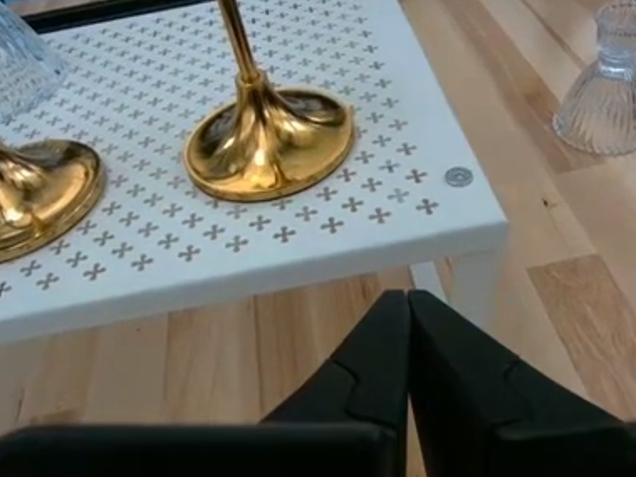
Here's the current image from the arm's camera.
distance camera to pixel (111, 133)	26.0 cm.
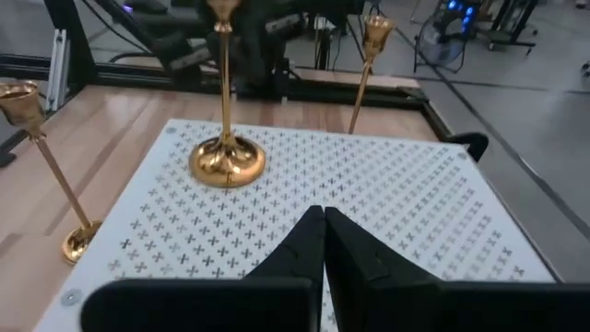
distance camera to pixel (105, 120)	52.8 cm.
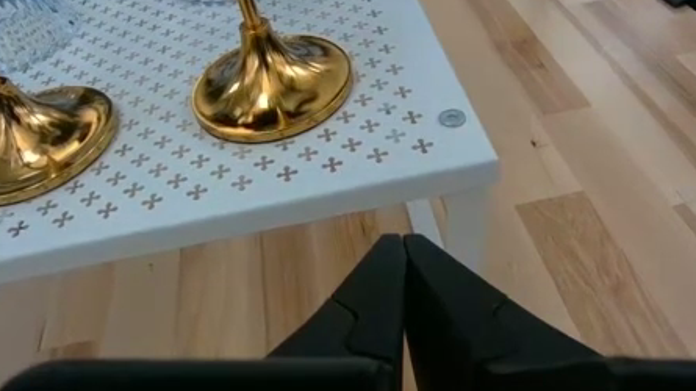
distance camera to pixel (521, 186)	36.0 cm.
